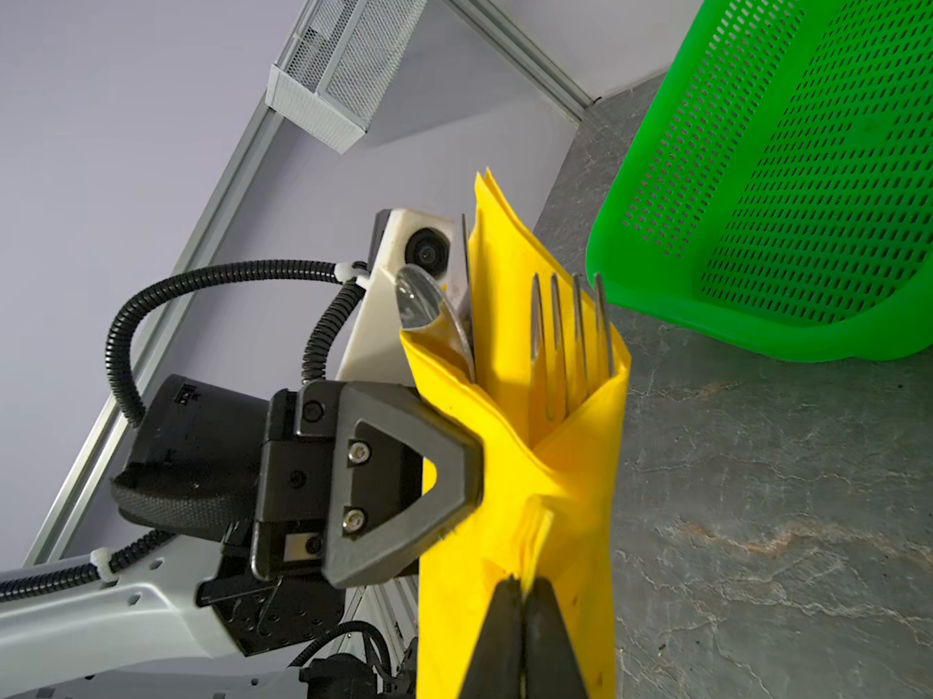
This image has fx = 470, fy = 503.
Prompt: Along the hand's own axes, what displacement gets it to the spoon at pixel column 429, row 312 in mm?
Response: left: 26, up: 29 and forward: 71

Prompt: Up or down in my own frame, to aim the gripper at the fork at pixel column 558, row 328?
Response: up

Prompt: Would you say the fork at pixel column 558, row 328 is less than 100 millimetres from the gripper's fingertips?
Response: yep

